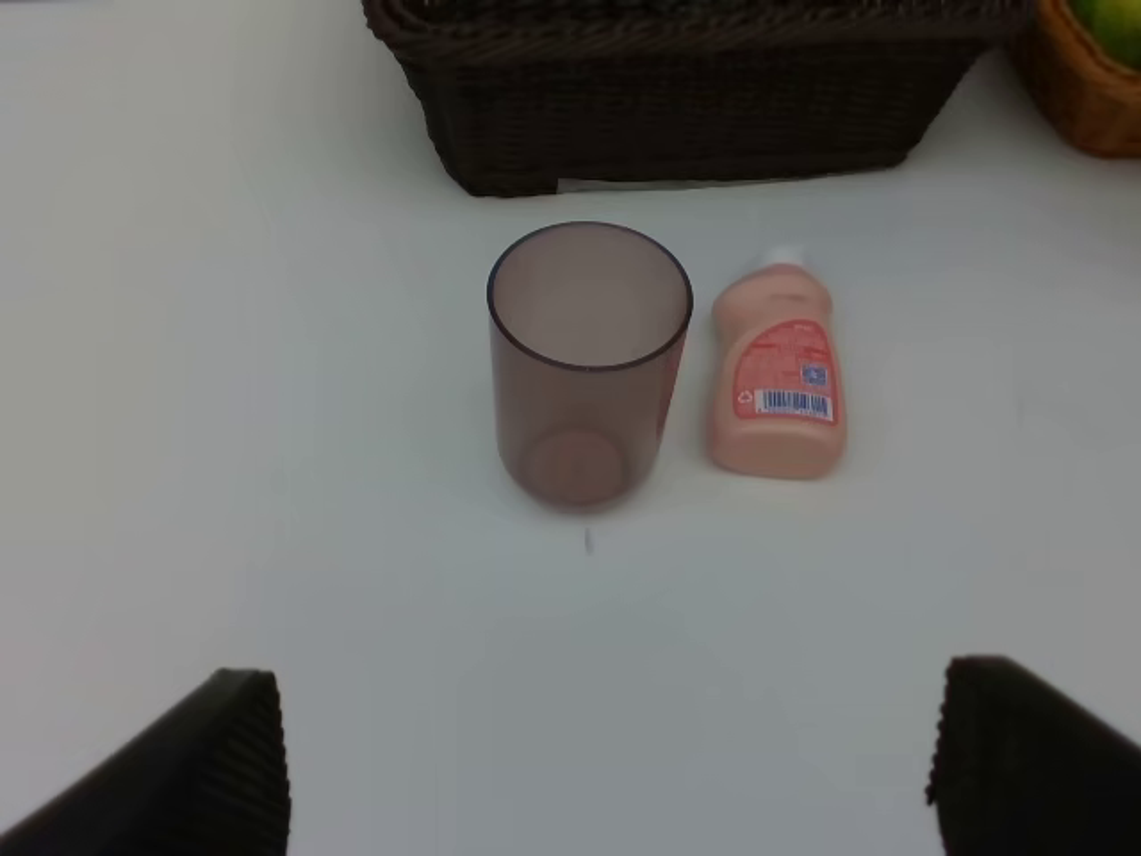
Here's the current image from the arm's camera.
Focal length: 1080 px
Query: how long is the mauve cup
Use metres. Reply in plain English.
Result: Along its longest axis, the mauve cup measures 0.108 meters.
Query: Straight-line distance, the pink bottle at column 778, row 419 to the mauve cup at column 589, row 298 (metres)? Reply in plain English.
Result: Measured point to point, the pink bottle at column 778, row 419 and the mauve cup at column 589, row 298 are 0.093 meters apart.
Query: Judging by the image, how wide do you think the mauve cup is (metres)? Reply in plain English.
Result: Edge to edge, the mauve cup spans 0.061 meters.
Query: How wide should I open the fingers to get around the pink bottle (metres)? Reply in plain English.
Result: Measured across, the pink bottle comes to 0.047 meters.
